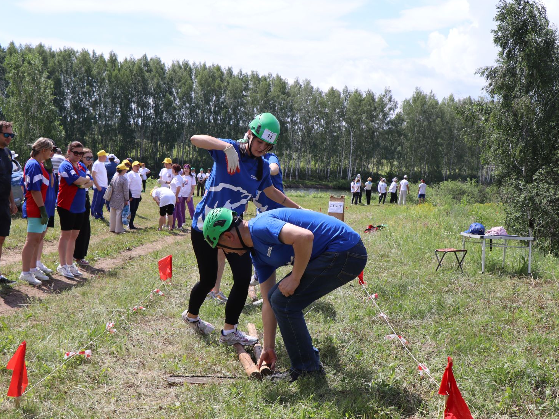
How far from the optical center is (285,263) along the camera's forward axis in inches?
142

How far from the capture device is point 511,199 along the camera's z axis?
61.3 ft

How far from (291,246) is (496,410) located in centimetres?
178

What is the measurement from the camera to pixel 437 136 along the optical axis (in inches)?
2349

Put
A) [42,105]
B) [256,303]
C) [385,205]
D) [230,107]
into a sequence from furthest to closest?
[230,107]
[42,105]
[385,205]
[256,303]

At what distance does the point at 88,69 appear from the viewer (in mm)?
53277

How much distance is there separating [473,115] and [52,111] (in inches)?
1134

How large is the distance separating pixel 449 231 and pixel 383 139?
4688 centimetres

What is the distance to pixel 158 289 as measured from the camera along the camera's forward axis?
640 centimetres

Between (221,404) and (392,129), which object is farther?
(392,129)

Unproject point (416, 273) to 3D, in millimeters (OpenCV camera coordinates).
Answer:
(2058, 968, 7520)

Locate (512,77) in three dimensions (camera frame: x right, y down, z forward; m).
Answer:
(11.14, -6.34, 24.21)

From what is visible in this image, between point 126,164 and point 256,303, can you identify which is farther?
point 126,164

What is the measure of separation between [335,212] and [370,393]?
828cm

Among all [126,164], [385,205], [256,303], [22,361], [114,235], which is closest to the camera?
[22,361]

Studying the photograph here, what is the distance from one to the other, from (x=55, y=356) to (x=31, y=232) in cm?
310

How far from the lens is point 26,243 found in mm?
6549

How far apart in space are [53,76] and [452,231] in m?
50.3

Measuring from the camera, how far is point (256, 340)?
4.44 metres

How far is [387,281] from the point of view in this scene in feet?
22.9

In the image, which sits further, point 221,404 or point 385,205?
point 385,205

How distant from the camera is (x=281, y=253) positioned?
3.58 m

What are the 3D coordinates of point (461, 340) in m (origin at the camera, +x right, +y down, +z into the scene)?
(1.69, 1.22, 4.63)
